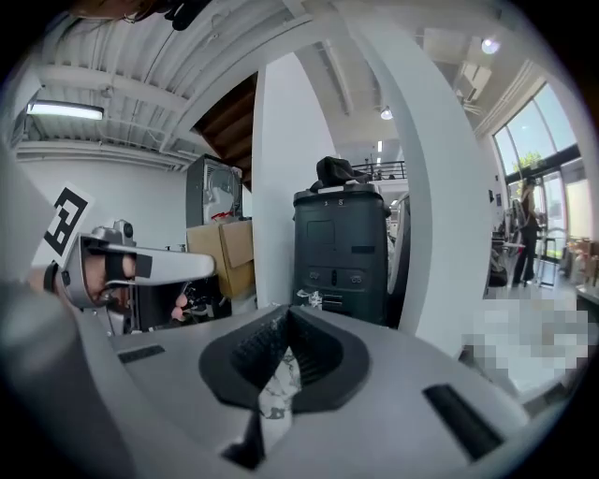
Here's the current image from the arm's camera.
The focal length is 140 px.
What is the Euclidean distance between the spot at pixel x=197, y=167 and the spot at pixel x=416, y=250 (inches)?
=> 77.2 inches
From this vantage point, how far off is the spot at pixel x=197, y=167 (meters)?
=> 1.323 meters
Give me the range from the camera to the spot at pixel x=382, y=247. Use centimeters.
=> 64.0 centimeters
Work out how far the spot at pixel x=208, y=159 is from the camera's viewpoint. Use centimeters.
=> 130.2 centimeters
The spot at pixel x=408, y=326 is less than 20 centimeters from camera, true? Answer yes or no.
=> no
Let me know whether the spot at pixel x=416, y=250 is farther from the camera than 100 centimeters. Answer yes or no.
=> no
